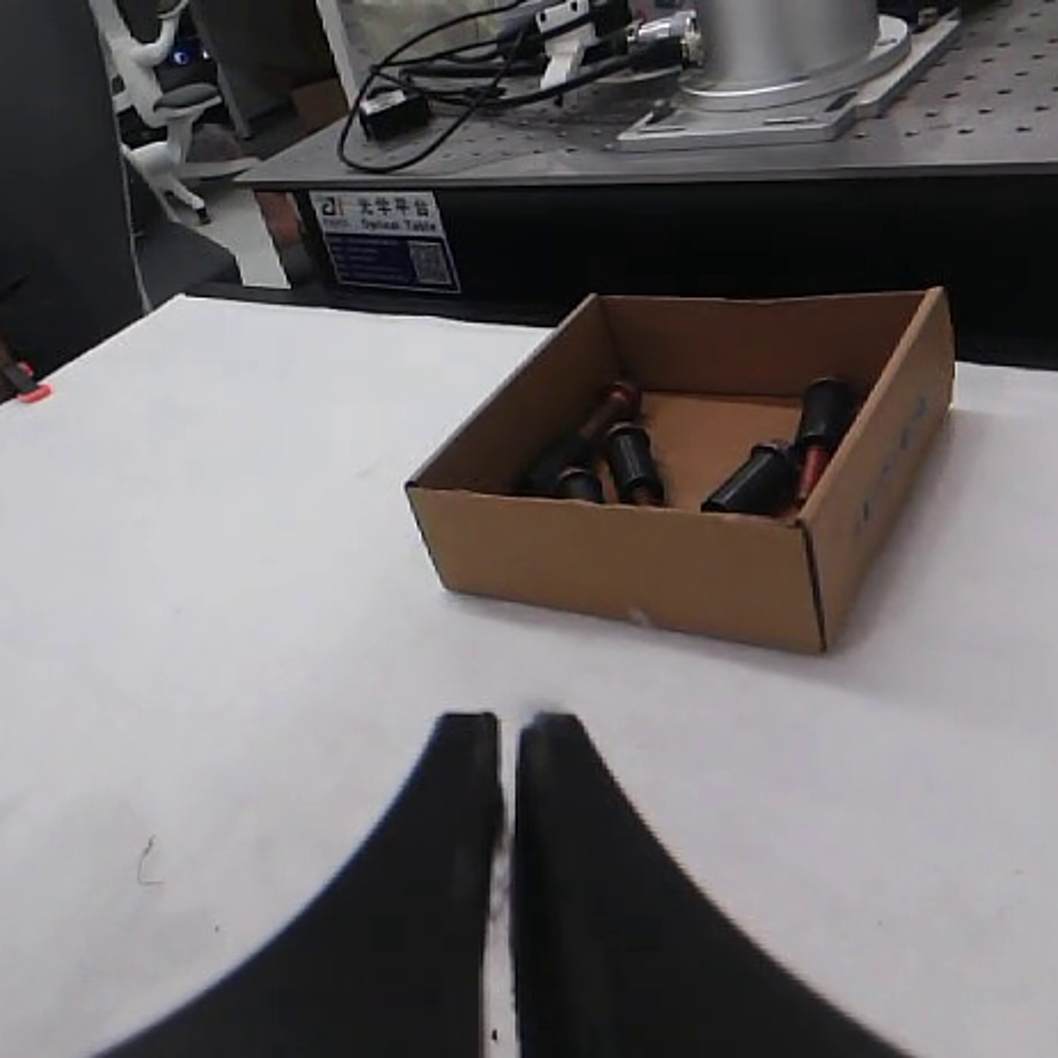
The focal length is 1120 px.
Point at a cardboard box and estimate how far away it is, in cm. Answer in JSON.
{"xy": [724, 367], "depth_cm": 47.6}
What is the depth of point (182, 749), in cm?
39.2
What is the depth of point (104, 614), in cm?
47.9
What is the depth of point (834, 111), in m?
0.55
